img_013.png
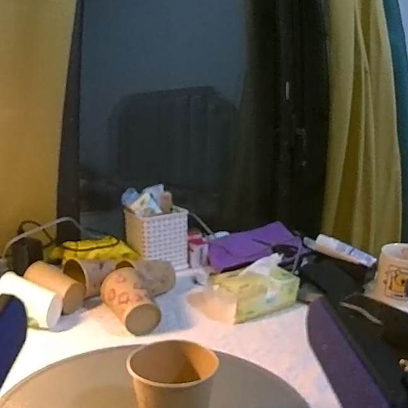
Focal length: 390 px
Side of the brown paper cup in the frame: left.
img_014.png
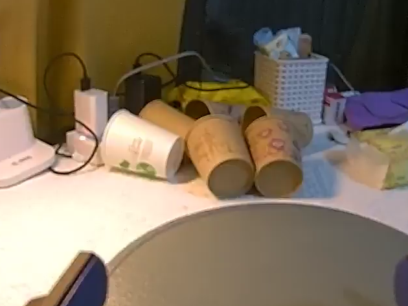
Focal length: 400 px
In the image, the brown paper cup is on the right.
